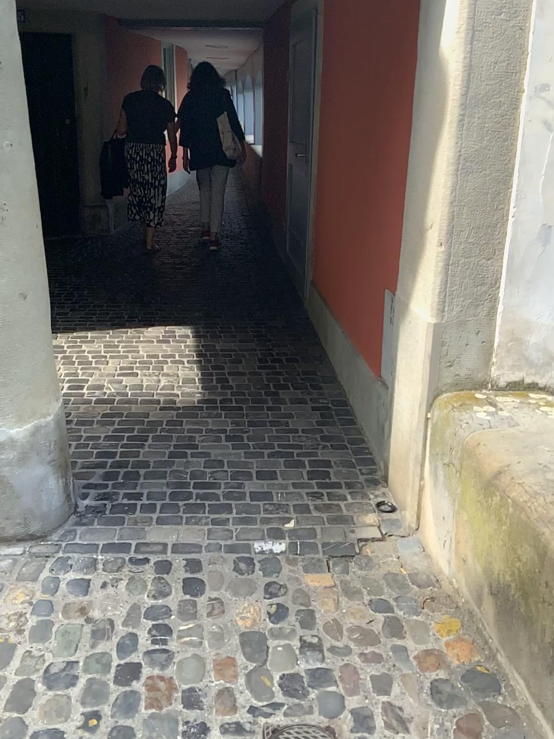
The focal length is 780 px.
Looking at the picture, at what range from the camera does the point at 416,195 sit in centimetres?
285

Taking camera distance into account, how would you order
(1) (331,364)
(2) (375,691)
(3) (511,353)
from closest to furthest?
(2) (375,691), (3) (511,353), (1) (331,364)

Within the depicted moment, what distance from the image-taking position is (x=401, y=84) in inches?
120

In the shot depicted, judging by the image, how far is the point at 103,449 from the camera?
336 centimetres

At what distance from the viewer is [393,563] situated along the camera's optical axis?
2.64m

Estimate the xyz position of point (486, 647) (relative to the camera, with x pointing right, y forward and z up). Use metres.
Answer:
(0.59, 2.18, -0.78)

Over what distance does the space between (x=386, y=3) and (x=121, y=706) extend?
2796 millimetres

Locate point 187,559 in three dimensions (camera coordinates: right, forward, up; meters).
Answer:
(-0.30, 2.63, -0.64)

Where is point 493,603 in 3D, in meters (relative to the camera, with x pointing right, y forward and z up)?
(0.59, 2.14, -0.64)

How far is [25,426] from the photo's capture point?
2601 millimetres

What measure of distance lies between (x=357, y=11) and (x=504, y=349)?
2.12 meters

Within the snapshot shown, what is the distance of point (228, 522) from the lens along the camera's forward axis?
9.38ft

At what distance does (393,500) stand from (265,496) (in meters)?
0.50

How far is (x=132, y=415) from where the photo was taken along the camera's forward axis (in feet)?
12.2

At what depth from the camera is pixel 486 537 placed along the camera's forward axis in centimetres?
217

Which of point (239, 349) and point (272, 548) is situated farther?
point (239, 349)

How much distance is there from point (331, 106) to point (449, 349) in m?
2.44

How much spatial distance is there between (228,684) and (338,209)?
9.70 feet

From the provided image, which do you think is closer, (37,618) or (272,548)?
(37,618)

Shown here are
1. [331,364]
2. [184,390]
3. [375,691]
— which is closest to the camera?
[375,691]

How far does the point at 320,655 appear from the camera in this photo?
2196 millimetres

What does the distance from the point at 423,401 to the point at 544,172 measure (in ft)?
2.67
